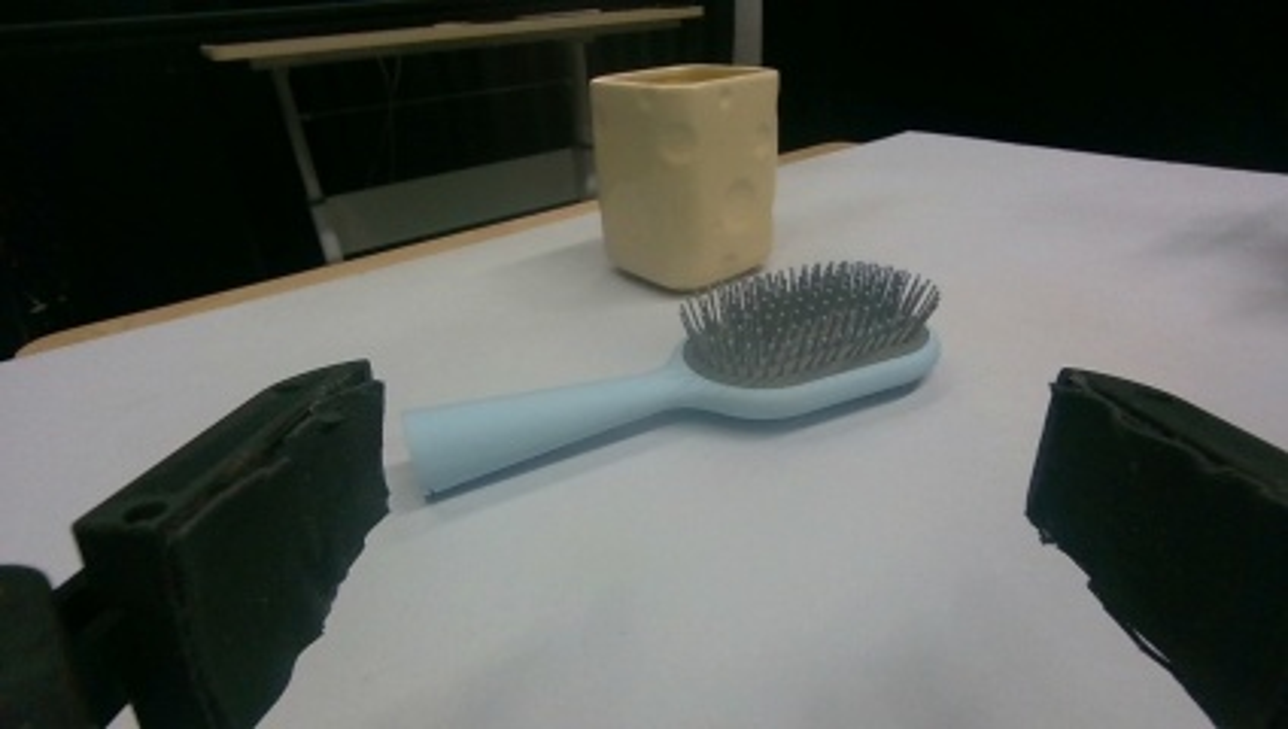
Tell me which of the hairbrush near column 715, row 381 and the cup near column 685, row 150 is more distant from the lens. cup
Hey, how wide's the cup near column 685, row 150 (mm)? 101
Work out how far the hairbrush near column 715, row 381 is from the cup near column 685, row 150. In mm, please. 136
